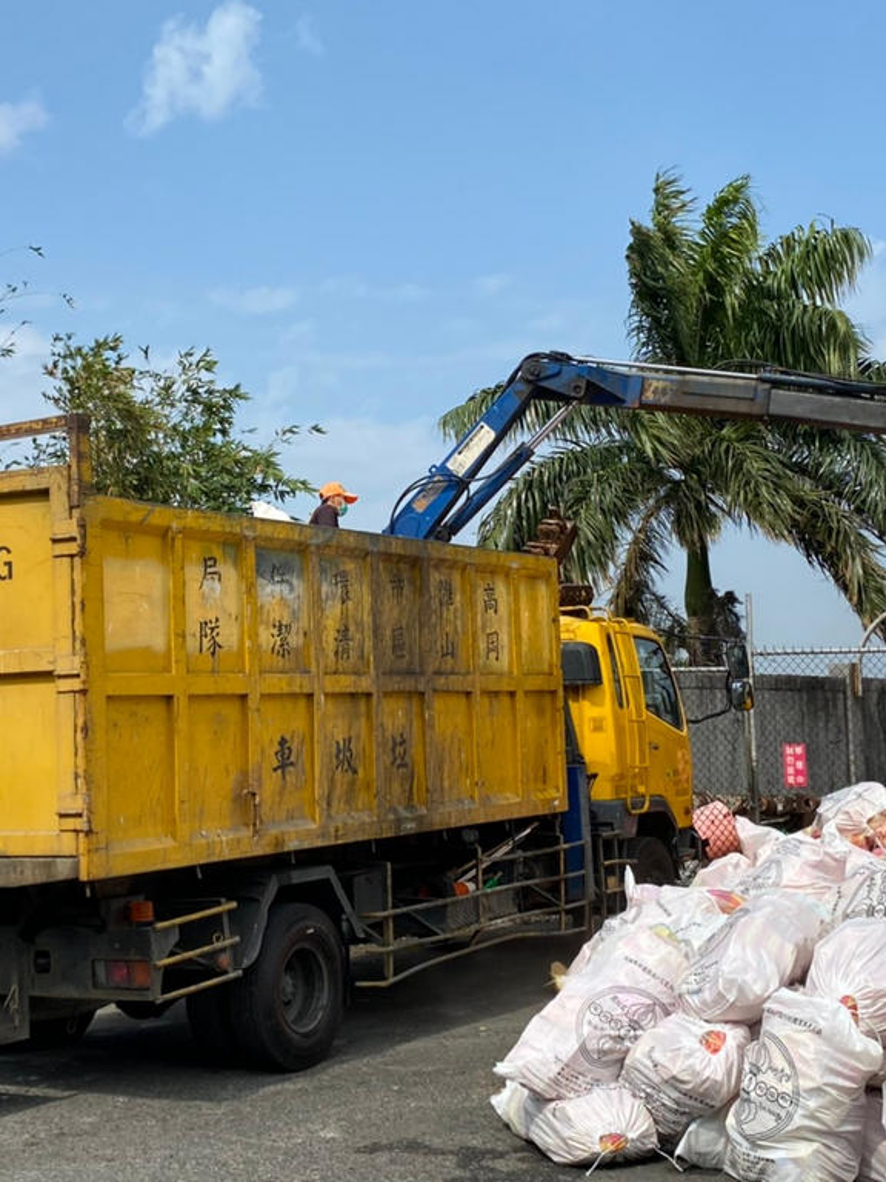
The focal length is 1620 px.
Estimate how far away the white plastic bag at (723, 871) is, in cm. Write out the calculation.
Endpoints: (689, 884), (750, 861)
Physical size ≈ 33.7 cm
Size in the image = √((750 − 689)² + (884 − 861)²) = 65 px
Depth = focal length × physical size / size in the image = 1620 × 33.7 / 65 = 839.9 cm
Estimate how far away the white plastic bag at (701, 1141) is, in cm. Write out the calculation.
Endpoints: (722, 1111), (722, 1170)
Physical size ≈ 20.4 cm
Size in the image = 1170 − 1111 = 59 px
Depth = focal length × physical size / size in the image = 1620 × 20.4 / 59 = 560.1 cm
